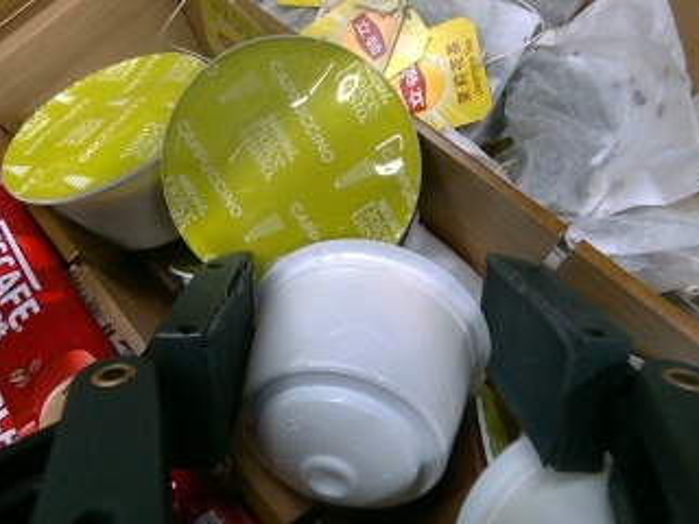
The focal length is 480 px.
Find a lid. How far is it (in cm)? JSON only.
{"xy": [293, 149], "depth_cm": 9.4}
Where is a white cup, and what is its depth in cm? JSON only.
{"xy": [370, 350], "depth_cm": 7.0}
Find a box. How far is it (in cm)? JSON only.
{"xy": [1, 53], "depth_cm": 12.9}
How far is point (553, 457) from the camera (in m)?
0.07
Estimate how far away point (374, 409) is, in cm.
6.7
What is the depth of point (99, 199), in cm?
10.1
